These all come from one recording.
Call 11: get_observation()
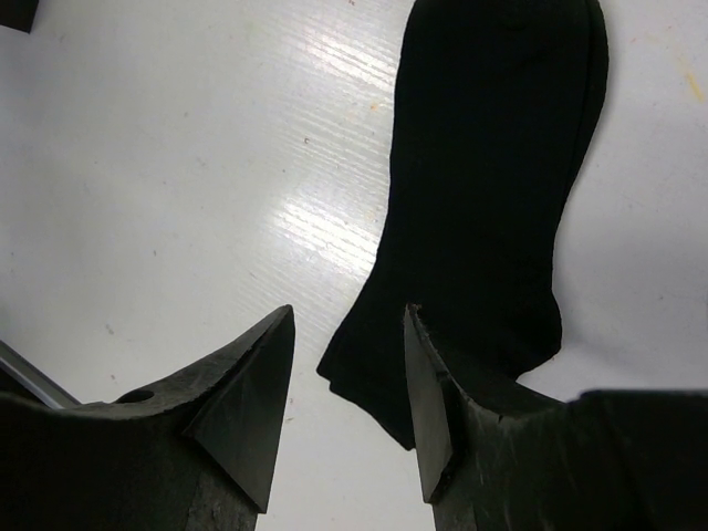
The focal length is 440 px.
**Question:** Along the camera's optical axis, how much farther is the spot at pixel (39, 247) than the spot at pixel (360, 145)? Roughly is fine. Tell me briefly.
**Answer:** Roughly 11 cm.

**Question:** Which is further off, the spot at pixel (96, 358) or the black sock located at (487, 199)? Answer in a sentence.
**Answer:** The spot at pixel (96, 358) is the farther one.

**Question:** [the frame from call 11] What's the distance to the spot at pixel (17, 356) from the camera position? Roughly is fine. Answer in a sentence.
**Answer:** It's 39 cm away.

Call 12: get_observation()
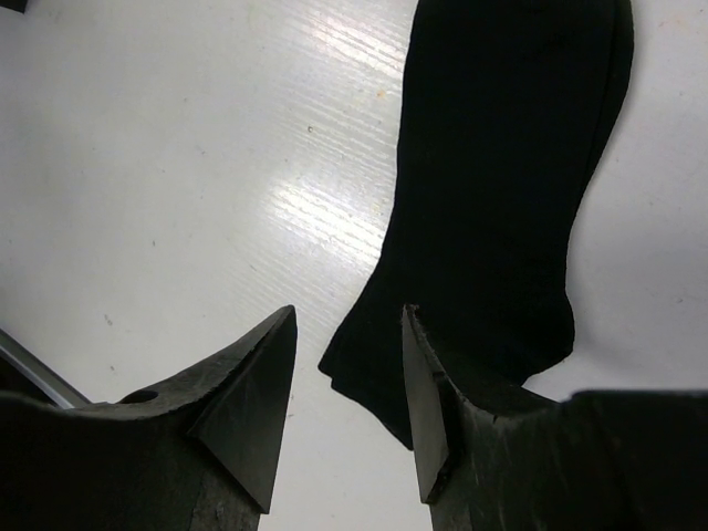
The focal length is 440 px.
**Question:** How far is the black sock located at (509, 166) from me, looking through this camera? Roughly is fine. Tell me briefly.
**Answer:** Depth: 20 cm.

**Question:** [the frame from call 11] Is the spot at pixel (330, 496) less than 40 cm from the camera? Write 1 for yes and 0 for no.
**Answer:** 1

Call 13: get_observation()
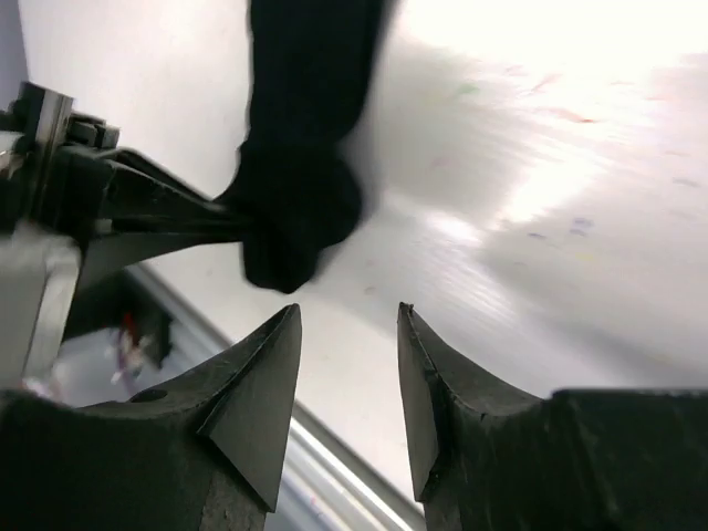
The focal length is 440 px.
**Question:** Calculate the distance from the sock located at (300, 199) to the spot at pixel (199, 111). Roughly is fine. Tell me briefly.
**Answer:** approx 12 cm

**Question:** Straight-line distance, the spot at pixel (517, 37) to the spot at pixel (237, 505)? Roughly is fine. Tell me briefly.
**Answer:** roughly 17 cm

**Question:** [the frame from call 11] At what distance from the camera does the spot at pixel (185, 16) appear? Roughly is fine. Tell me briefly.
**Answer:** About 26 cm.

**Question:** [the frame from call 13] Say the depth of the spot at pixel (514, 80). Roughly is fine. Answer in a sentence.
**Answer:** It's roughly 16 cm from the lens.

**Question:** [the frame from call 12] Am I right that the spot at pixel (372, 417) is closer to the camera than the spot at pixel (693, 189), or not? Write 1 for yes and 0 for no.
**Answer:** 0

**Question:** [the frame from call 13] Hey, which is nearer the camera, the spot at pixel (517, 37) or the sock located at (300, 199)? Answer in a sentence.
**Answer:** The spot at pixel (517, 37) is the nearer one.

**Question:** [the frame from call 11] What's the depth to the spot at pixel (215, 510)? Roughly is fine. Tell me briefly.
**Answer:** Close to 8 cm.

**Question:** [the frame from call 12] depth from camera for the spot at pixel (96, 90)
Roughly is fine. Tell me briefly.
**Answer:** Approximately 29 cm.

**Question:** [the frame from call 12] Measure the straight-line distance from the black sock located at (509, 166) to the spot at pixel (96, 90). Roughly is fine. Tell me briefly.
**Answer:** ~27 cm

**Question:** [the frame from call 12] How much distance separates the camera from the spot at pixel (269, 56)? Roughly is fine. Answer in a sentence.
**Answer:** It's 24 cm away.

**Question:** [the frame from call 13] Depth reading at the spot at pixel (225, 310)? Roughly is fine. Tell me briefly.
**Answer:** 33 cm, roughly.

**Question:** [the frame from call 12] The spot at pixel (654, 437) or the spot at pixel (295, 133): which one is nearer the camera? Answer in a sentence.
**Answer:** I'd say the spot at pixel (654, 437).

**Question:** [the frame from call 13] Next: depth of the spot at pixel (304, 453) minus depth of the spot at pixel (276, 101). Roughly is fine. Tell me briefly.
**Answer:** 6 cm behind.

